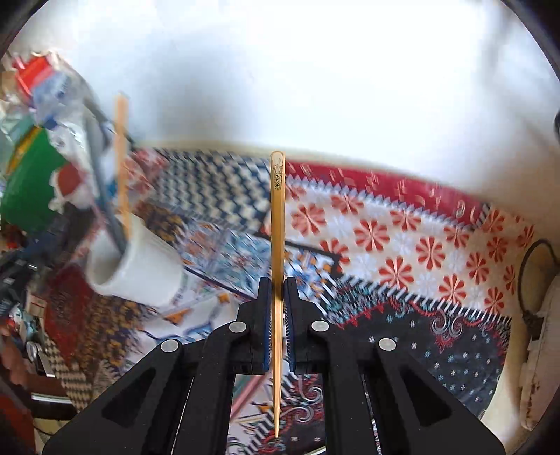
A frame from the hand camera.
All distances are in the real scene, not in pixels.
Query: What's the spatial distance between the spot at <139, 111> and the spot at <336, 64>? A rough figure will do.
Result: Close to 38cm.
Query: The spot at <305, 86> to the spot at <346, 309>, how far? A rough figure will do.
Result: That's roughly 24cm.
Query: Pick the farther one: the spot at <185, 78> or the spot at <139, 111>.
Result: It would be the spot at <139, 111>.
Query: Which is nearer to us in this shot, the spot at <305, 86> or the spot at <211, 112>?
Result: The spot at <305, 86> is closer to the camera.
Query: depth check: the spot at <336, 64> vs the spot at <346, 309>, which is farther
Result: The spot at <346, 309> is deeper.
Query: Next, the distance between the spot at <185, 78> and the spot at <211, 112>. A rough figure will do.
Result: Estimated: 7cm.
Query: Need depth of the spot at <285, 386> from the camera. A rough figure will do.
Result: The spot at <285, 386> sits about 18cm away.
